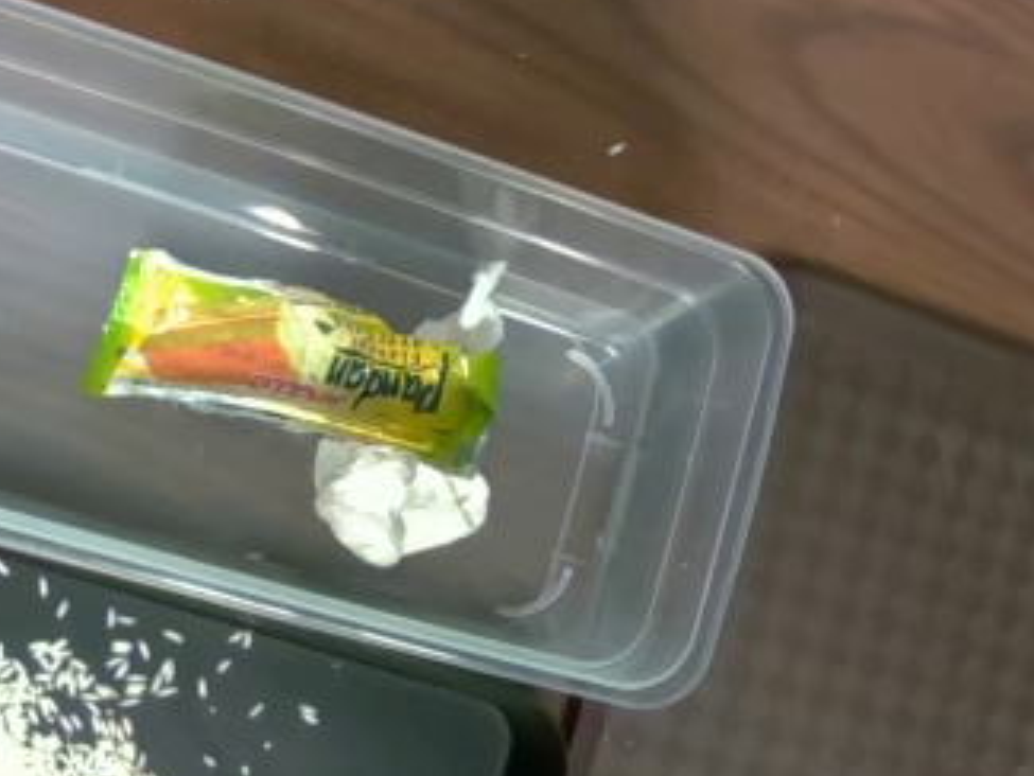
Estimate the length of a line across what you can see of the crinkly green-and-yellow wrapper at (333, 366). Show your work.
True size ≈ 13.2 cm
Edge pixels: (109, 318), (495, 402)
Size in the image = √((495 − 109)² + (402 − 318)²) = 395 px
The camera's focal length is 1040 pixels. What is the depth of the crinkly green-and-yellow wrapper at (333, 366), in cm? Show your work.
Depth = focal length × true size ÷ size in the image = 1040 × 13.2 ÷ 395 = 34.8 cm
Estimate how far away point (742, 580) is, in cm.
39.7
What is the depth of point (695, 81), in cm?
40.7
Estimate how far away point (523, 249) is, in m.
0.354
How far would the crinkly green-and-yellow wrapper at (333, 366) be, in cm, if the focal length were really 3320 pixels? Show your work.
Depth = focal length × true size ÷ size in the image = 3320 × 13.2 ÷ 395 = 110.9 cm
